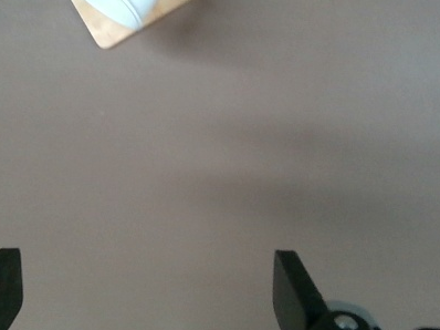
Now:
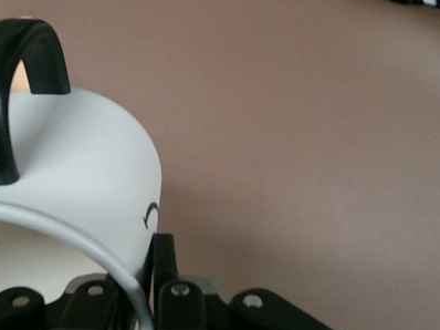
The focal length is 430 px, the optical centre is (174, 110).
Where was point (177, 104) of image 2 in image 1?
out of view
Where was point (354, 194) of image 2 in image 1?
[414, 12]
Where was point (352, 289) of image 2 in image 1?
[409, 87]
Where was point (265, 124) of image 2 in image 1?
out of view
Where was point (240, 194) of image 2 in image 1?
[318, 20]
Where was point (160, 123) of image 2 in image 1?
out of view
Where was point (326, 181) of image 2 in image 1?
[391, 3]
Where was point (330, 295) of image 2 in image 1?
[391, 92]
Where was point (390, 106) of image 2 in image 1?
out of view
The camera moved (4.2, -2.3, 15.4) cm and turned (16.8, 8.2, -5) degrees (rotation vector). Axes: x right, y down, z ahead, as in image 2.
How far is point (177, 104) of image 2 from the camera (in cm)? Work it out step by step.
Match in image 1: out of view, so can't triangulate
Depth ≈ 48.2 cm
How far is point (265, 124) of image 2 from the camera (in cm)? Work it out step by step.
Match in image 1: out of view, so can't triangulate
Depth ≈ 48.9 cm
